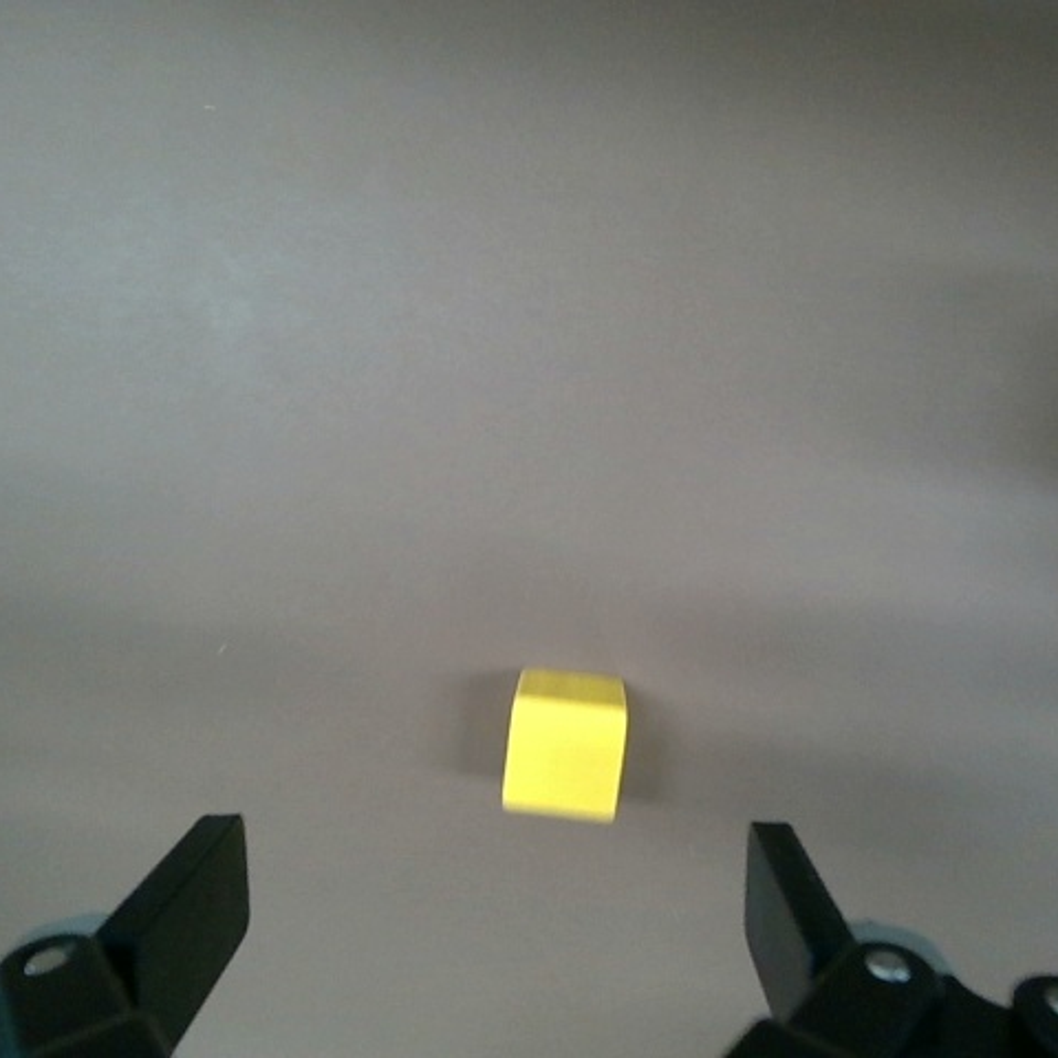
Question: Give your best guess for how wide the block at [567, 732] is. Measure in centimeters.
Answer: About 4.8 centimeters.

